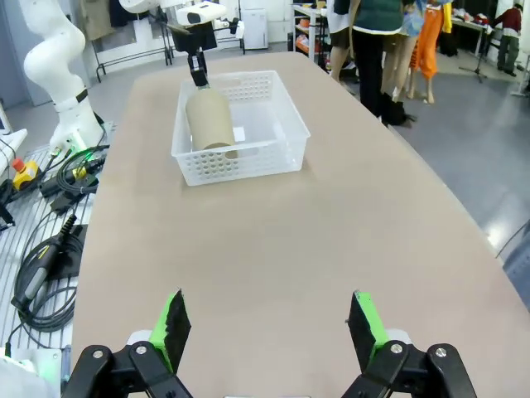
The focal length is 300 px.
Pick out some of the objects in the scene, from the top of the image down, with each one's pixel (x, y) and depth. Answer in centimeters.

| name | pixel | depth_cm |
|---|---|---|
| clothed mannequin | [437, 16] | 185.5 |
| clothed mannequin | [372, 21] | 149.6 |
| clothed mannequin | [339, 24] | 188.6 |
| shelving unit | [316, 32] | 260.2 |
| white cabinet | [256, 34] | 342.4 |
| metal clothes rack | [167, 50] | 336.0 |
| beige cylinder | [208, 112] | 48.9 |
| white plastic basket | [271, 136] | 57.4 |
| black handheld tool | [50, 186] | 69.2 |
| black handheld tool | [40, 266] | 48.4 |

